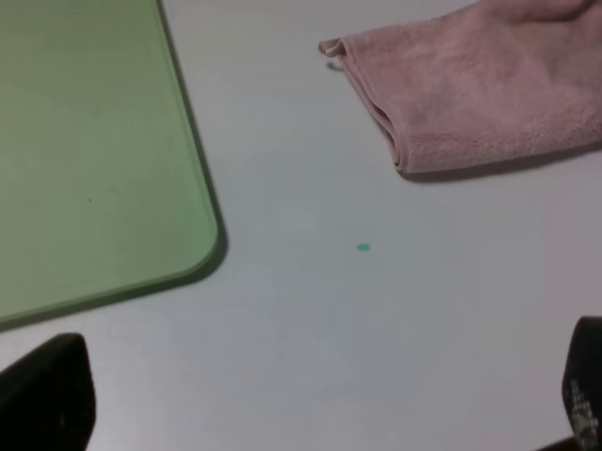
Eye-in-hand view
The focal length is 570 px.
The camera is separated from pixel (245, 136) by 47.9 cm.
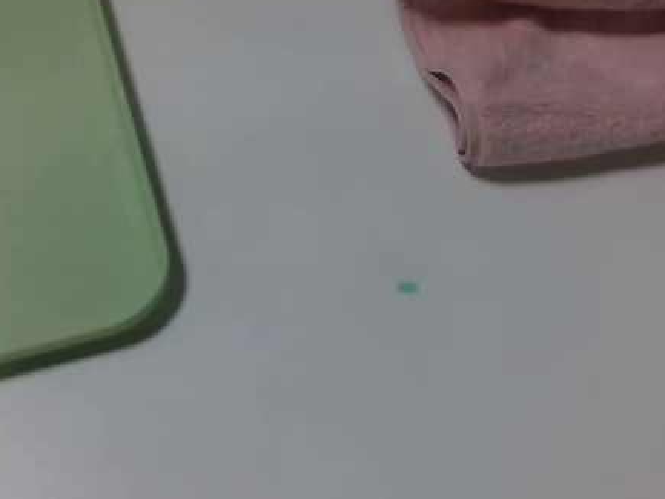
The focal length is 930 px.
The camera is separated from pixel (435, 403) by 39.4 cm.
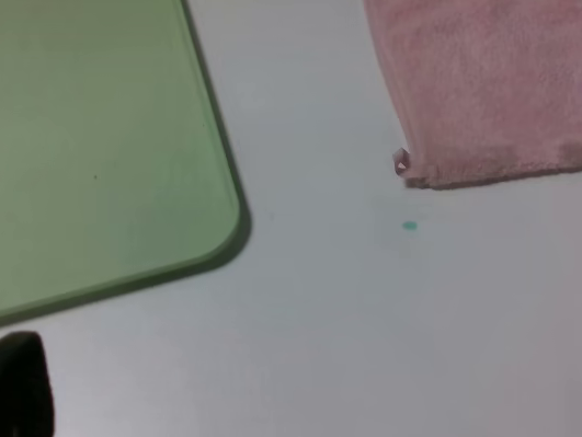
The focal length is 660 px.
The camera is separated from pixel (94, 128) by 47.0 cm.
